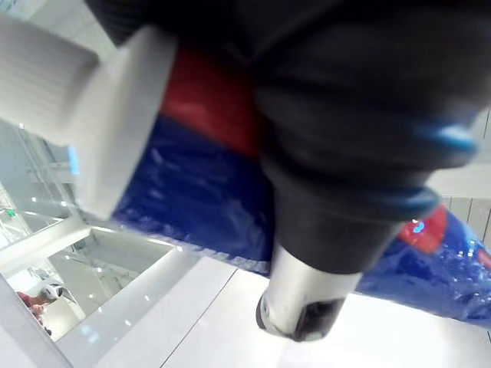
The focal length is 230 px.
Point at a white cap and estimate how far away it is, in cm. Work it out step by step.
Position in the image: (44, 69)
Opposite edges: (18, 124), (50, 34)
Span in pixels = √((50 - 18)² + (124 - 34)²) = 96 px
Physical span ≈ 2.3 cm
Distance from the camera = focal length · physical span / span in pixels = 230 · 2.3 / 96 = 5.5 cm
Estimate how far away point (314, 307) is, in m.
0.081
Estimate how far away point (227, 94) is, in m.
0.061
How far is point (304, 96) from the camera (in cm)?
5.0
